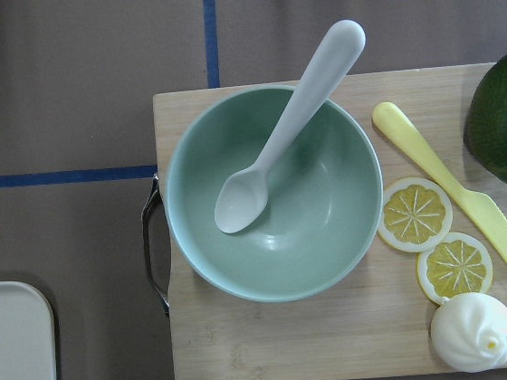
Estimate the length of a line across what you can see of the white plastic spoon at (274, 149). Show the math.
Actual size ≈ 16.1 cm
Edge pixels: (221, 230), (358, 24)
Size in pixels = √((358 − 221)² + (230 − 24)²) = 247 px
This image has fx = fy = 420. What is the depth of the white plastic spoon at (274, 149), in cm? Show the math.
Distance = focal length × actual size ÷ size in pixels = 420 × 16.1 ÷ 247 = 27.4 cm
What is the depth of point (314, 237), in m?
0.298
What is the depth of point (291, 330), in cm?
33.2
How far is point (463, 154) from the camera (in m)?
0.327
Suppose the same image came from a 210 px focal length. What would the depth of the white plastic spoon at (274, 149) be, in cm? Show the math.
Distance = focal length × actual size ÷ size in pixels = 210 × 16.1 ÷ 247 = 13.7 cm
